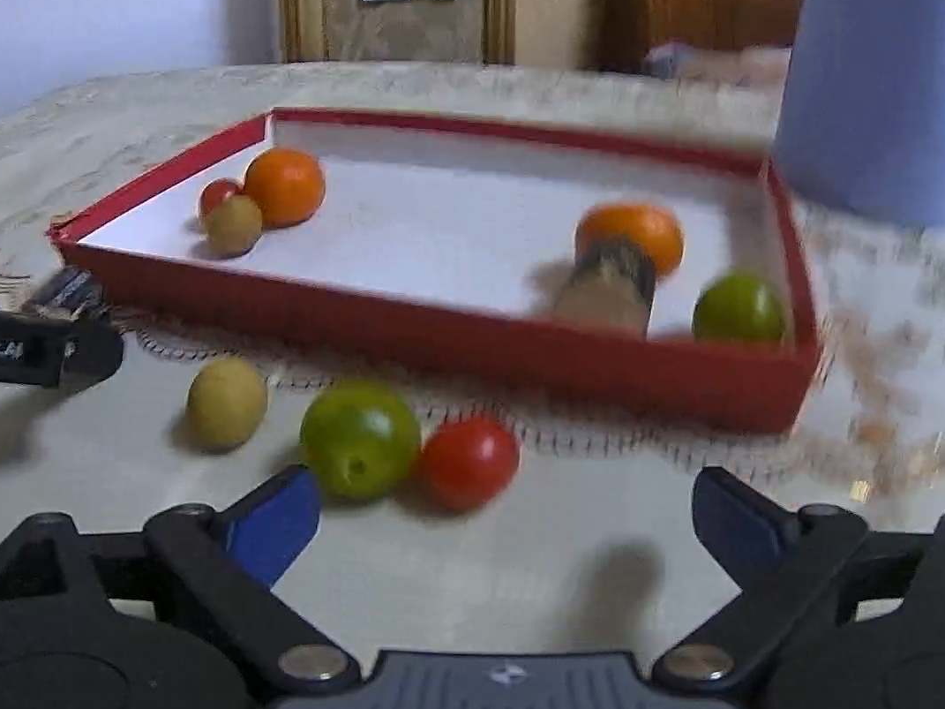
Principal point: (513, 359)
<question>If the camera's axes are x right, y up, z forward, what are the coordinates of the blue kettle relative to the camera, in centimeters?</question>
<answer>[23.4, 11.6, 33.9]</answer>
